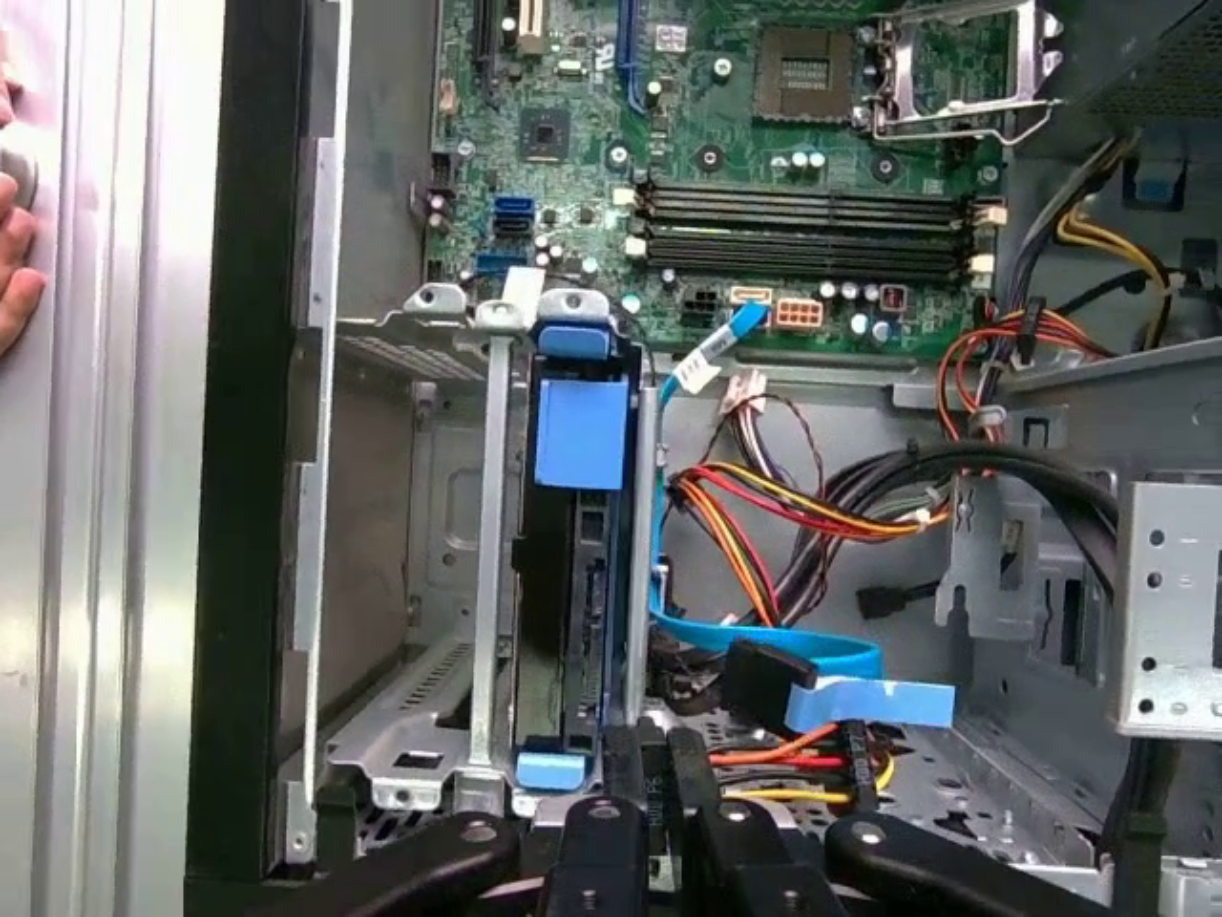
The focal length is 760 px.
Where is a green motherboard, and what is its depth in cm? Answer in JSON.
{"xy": [676, 172], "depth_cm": 32.2}
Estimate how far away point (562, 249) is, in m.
0.315
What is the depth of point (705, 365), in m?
0.272
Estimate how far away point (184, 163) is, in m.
0.347
